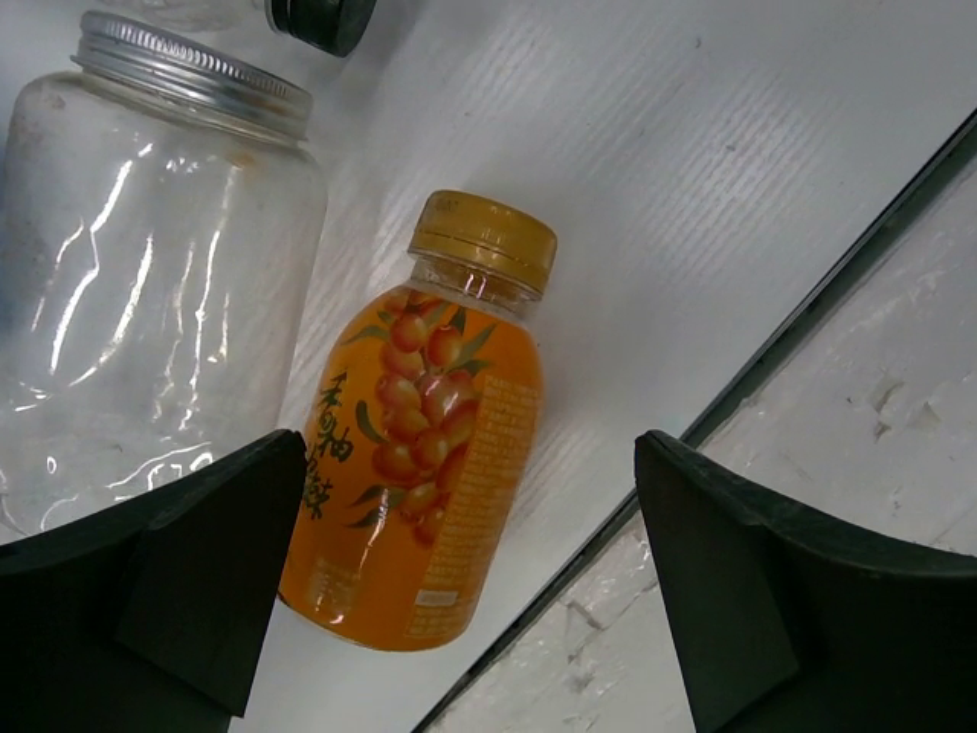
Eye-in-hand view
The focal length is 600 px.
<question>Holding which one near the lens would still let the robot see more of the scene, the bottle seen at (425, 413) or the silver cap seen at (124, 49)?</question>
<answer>the silver cap</answer>
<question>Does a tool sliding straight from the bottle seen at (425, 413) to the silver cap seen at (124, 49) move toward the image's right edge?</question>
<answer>no</answer>
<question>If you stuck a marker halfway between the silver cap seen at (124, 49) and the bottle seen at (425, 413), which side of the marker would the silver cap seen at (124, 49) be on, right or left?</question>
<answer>left</answer>
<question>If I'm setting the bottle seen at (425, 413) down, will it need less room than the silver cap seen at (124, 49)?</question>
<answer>no</answer>
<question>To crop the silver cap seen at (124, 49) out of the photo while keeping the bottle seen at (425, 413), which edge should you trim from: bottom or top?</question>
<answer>top</answer>
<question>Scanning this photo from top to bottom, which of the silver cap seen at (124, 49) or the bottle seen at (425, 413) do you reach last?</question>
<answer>the bottle</answer>
